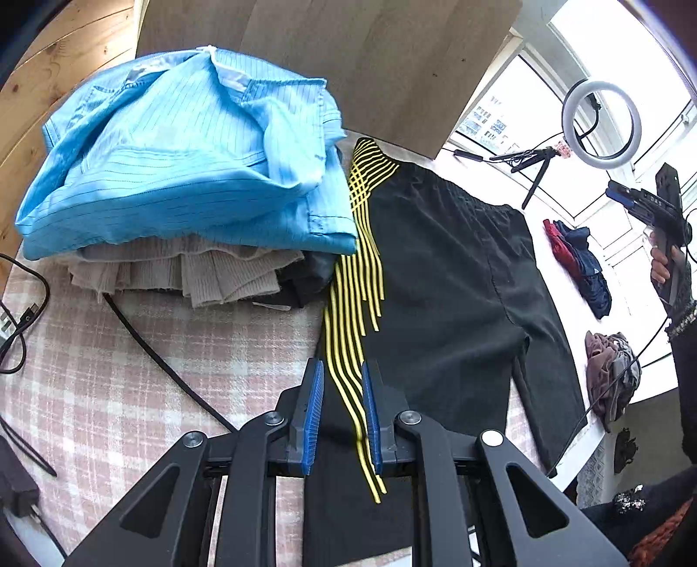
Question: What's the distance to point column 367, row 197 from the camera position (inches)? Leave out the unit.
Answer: 11.8

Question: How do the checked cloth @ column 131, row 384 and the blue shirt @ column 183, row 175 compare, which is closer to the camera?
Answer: blue shirt

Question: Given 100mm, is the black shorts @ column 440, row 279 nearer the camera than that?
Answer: Nope

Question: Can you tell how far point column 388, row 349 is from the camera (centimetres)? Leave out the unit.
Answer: 21.9

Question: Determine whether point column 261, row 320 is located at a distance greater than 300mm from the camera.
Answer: Nope

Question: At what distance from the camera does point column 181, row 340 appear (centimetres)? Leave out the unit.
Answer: 16.7

